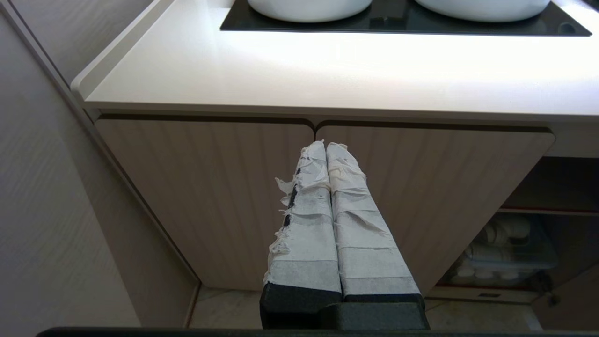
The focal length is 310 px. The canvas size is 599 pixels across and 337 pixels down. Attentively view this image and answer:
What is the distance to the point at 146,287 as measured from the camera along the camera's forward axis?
2.888ft

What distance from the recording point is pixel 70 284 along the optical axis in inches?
24.22

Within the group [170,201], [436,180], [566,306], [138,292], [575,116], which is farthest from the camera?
[566,306]

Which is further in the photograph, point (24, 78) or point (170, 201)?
point (170, 201)

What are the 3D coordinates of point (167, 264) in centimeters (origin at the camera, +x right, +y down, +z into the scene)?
(-42.6, 30.4, 98.8)

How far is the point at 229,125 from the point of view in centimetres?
54.9

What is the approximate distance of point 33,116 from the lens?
20.17 inches

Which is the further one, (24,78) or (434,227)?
(434,227)

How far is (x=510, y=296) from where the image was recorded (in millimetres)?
1138

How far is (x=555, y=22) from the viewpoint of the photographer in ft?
2.33

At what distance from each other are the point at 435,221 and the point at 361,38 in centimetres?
45.7

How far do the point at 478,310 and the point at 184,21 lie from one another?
4.560 feet

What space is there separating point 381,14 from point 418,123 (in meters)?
0.38

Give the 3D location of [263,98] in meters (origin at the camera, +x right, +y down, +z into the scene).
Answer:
(-0.062, -0.124, 0.532)

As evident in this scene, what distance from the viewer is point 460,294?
45.36 inches

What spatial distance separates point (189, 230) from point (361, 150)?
0.54m

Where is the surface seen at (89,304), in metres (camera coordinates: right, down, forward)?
(-0.457, 0.292, 0.666)

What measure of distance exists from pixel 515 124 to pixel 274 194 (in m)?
0.48

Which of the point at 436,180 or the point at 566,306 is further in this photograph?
the point at 566,306

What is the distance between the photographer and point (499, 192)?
2.087 feet

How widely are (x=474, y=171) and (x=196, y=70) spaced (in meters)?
0.57

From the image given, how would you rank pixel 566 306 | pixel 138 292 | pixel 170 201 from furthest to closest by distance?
pixel 566 306 > pixel 138 292 > pixel 170 201

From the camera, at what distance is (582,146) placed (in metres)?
0.55
